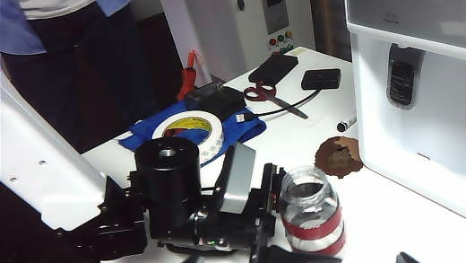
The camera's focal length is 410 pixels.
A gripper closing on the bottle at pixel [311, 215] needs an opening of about 61 mm.
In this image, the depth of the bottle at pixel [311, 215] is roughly 416 mm.
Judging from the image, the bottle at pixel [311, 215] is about 96 mm long.
